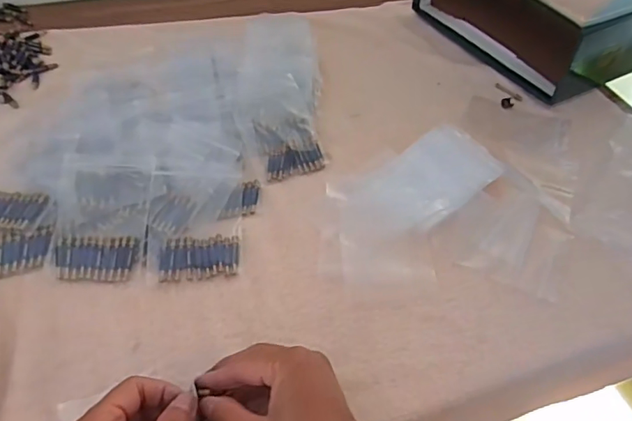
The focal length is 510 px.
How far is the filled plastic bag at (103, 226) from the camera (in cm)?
45.0
